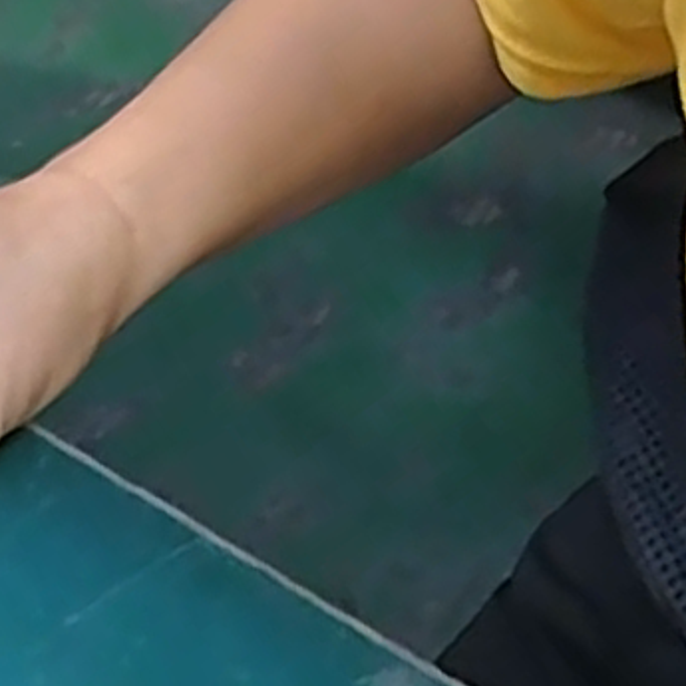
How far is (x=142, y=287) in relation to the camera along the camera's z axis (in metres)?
0.308

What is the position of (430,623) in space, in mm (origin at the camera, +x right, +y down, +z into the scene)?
(72, 233, 1040)

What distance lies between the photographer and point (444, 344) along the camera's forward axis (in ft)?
3.802

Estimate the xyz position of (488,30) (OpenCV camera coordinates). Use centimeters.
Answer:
(4.1, -8.9, 33.6)

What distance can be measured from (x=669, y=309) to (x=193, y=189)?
15.5cm

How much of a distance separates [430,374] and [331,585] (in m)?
0.221

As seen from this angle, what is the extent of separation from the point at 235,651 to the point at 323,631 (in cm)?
2.0

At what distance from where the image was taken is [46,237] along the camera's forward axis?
286mm

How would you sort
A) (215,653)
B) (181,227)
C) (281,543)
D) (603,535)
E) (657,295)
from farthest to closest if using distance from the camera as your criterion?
(281,543), (603,535), (657,295), (181,227), (215,653)

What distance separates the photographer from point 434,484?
1109mm

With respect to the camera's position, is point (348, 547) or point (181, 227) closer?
point (181, 227)

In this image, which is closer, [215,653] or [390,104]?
[215,653]

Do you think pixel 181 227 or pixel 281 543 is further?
pixel 281 543

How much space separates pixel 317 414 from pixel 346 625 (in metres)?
0.831

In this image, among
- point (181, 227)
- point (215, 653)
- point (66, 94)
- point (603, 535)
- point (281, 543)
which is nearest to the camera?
point (215, 653)

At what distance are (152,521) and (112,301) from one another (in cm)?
5.6

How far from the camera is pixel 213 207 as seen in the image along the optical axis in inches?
12.54

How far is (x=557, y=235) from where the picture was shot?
1.192 m

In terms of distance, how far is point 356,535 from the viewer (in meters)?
1.078

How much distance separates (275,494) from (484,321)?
268 millimetres

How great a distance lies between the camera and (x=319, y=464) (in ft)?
3.598

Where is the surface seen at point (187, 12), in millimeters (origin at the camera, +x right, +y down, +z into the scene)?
(-183, -390, 1372)

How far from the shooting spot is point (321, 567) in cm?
105.9
